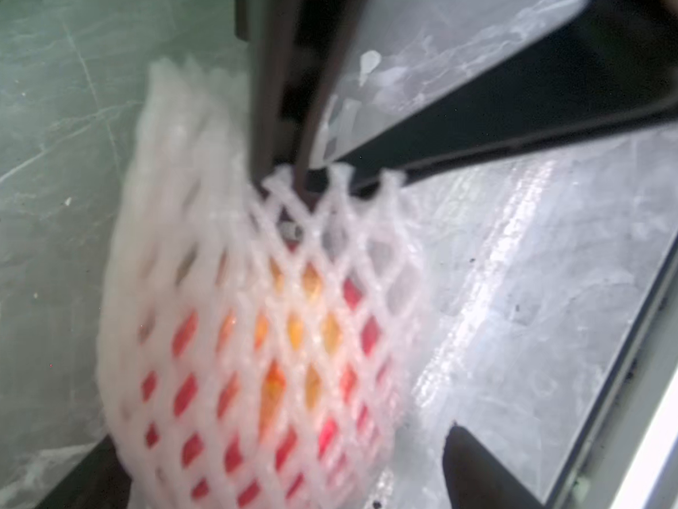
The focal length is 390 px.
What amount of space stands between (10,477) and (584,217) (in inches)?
9.05

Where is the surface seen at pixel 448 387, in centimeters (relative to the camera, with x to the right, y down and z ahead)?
(3.7, 4.3, 14.6)

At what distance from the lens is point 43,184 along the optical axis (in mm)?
138

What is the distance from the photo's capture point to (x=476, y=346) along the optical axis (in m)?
0.147

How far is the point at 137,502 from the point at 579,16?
0.177 m

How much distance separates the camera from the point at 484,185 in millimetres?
148

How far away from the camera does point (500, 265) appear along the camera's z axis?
0.148 m

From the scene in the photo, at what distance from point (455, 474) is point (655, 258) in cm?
10.9

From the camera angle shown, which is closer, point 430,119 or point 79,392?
point 430,119

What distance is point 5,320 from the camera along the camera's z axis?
13.6 cm

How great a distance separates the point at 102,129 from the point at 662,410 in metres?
0.225

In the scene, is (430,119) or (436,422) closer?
(430,119)

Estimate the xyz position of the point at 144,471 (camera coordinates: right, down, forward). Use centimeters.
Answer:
(-4.0, 4.1, 7.6)

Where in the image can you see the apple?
[185,339]

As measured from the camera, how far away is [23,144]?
13.8cm

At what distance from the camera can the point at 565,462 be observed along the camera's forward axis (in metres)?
0.150

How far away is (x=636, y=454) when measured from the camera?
0.151 meters
